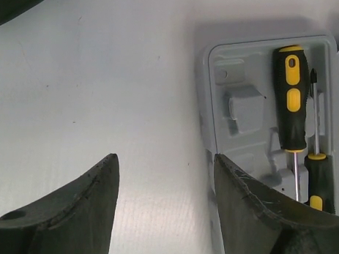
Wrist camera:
The distance from the surface at column 163, row 235 to the surface at column 207, row 113 is 105 mm.
The direct distance between the surface at column 24, row 180 and the surface at column 217, row 217 works out to 147 mm.
The camera's distance to the surface at column 217, row 217 comes out to 231 mm.
Measured from the camera, the farther of the surface at column 24, row 180 and the surface at column 190, row 112 is the surface at column 190, row 112.
The vector from the surface at column 252, row 144 to the surface at column 255, row 38 has a length of 83 mm.
The camera depth at the surface at column 207, row 113 is 218 mm.
The picture puts the surface at column 255, row 38 at a depth of 212 mm.
The camera depth at the surface at column 252, row 144 is 230 mm.
